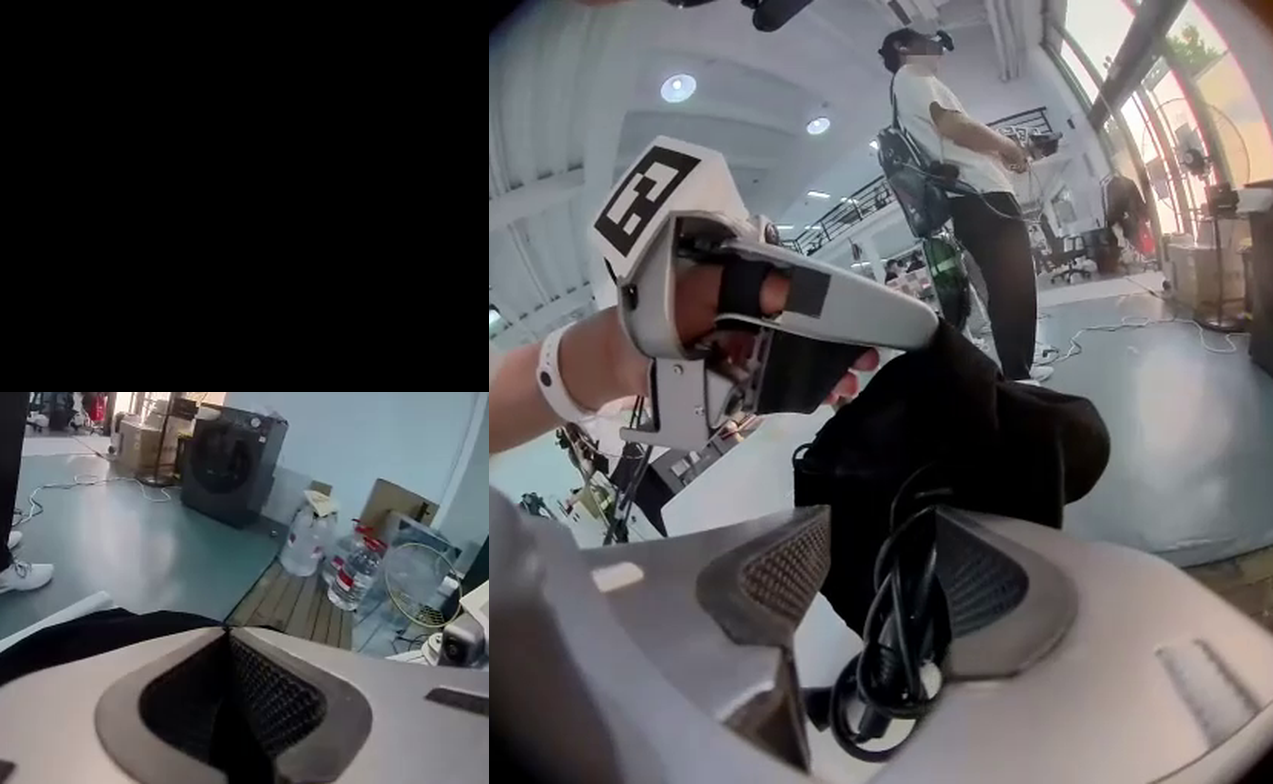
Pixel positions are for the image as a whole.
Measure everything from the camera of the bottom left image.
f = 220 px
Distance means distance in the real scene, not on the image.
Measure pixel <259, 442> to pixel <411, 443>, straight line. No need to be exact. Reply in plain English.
It comes to 139cm.
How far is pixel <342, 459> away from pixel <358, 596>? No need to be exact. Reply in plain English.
Looks like 120cm.
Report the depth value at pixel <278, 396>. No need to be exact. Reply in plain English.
Somewhere near 160cm.
